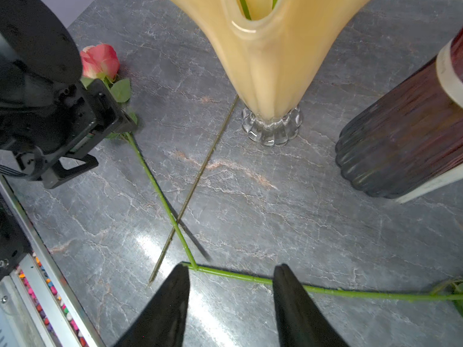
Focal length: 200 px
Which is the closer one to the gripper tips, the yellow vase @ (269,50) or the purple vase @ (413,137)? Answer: The yellow vase.
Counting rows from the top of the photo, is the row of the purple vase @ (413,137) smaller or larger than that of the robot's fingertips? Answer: Smaller.
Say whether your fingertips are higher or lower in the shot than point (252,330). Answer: Higher.
